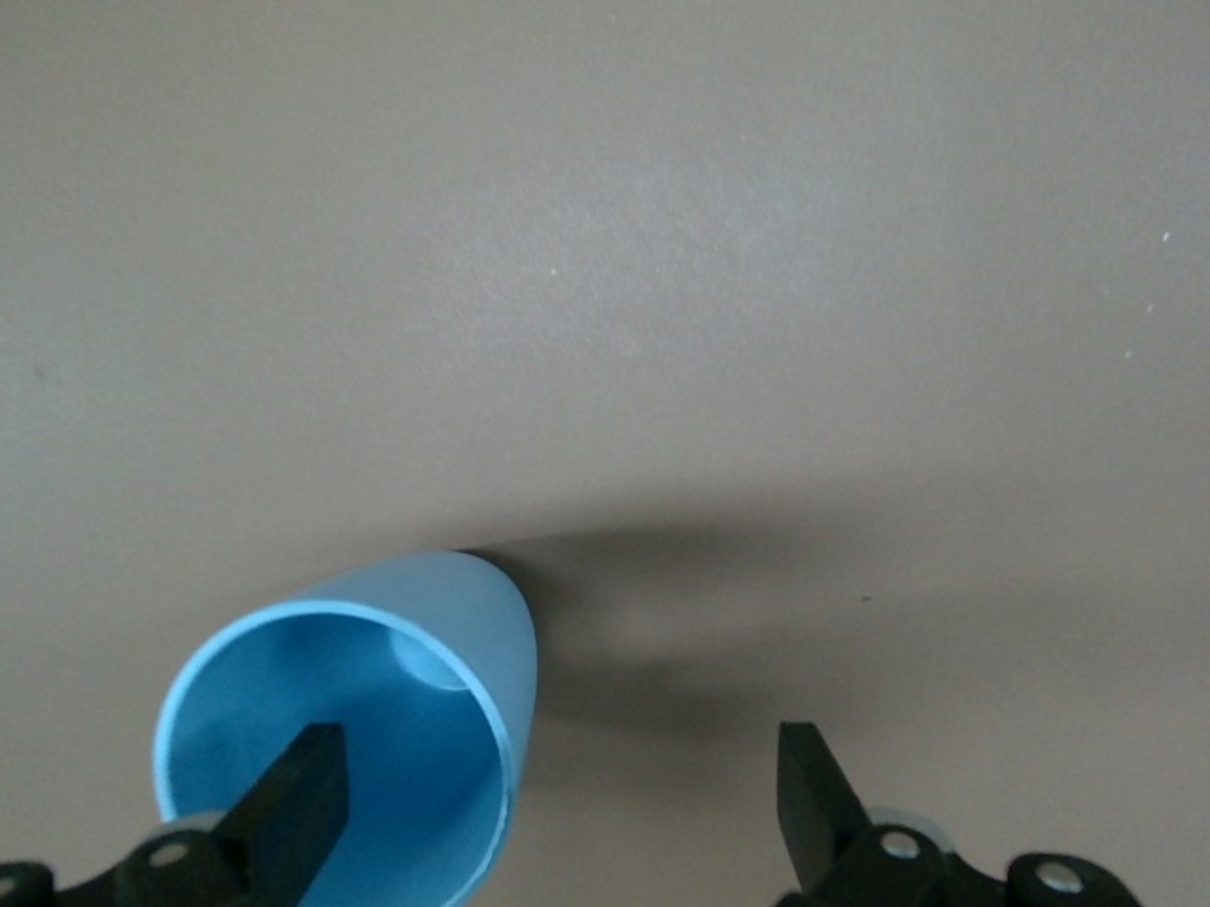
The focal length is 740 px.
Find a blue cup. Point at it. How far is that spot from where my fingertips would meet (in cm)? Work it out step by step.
Where the fingertips would meet: pixel (564, 738), depth ≈ 16.4 cm
Blue cup: pixel (447, 735), depth ≈ 22.2 cm
Ahead = object depth − fingertip depth = 22.2 − 16.4 = 5.8 cm
Right of the fingertips ≈ -3.9 cm
Down from the fingertips ≈ 2.1 cm
Total distance = √(ahead² + right² + down²) = √(5.8² + (-3.9)² + 2.1²) = 7.3 cm
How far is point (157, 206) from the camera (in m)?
0.236
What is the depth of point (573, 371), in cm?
23.7
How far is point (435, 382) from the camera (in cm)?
24.0
